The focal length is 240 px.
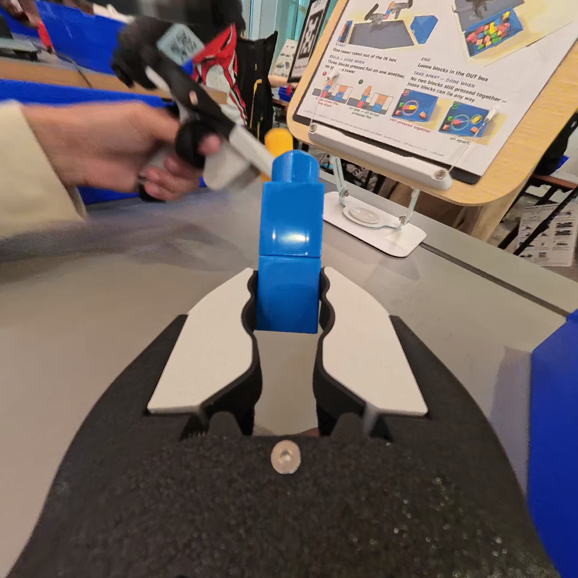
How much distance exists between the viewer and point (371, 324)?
0.089 m

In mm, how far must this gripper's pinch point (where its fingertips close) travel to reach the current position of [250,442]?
102

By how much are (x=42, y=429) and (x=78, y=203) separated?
0.205 meters

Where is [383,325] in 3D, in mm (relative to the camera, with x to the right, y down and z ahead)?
(34, 13, 88)

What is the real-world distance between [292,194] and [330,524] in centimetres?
11.6

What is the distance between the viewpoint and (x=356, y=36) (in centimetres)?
34.8

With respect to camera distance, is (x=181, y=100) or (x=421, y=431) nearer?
(x=421, y=431)

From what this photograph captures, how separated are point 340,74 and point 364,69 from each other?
0.118 ft

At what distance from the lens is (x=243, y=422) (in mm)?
169

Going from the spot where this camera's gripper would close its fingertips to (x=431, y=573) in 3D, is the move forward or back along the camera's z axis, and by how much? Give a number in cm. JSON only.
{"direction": "back", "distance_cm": 10.7}

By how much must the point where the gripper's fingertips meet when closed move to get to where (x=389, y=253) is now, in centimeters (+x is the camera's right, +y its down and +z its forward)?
(16.4, -4.9, 24.8)

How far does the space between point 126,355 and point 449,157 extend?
15.92 inches

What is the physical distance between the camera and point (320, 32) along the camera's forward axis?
96.5cm

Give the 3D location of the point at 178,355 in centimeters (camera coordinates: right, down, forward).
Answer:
(-3.4, 2.1, 7.6)

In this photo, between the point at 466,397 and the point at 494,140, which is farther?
the point at 494,140

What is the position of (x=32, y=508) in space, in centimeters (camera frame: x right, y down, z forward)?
(-12.8, 11.0, 12.1)

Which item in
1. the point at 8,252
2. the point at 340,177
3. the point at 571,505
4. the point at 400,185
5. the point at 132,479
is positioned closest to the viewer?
the point at 132,479

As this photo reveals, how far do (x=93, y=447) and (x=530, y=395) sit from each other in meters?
0.338

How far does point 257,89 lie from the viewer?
1.258 meters

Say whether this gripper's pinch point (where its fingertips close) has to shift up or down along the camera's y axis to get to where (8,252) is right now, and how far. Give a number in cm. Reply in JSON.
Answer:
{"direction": "up", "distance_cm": 2.7}

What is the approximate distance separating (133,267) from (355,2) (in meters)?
0.477

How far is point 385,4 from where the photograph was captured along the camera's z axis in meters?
0.331

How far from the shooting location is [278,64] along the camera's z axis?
292.5 centimetres

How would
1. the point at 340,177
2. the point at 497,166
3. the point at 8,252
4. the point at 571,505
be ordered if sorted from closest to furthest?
the point at 571,505, the point at 8,252, the point at 497,166, the point at 340,177

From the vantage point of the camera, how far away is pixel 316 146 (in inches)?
14.91

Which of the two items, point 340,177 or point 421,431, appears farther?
point 340,177

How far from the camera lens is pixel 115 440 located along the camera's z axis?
0.180 feet
